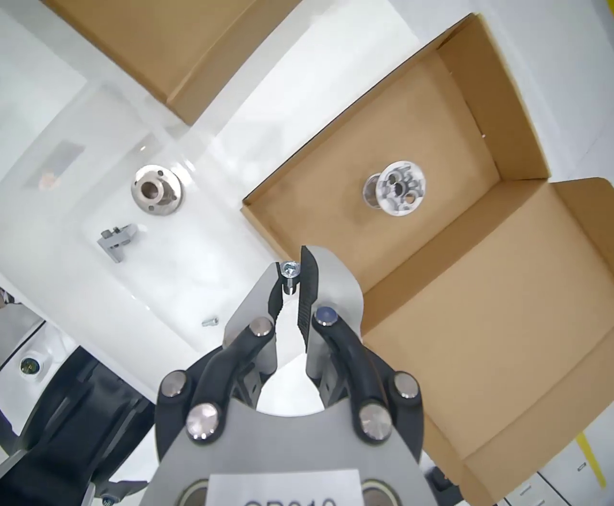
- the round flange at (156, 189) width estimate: 2 in
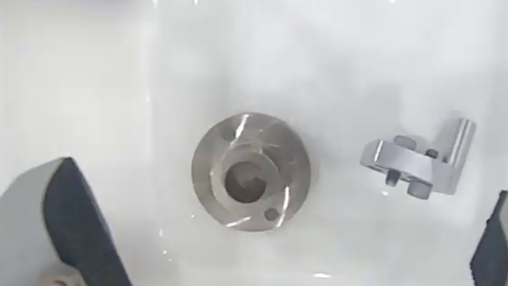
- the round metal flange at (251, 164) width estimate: 2 in
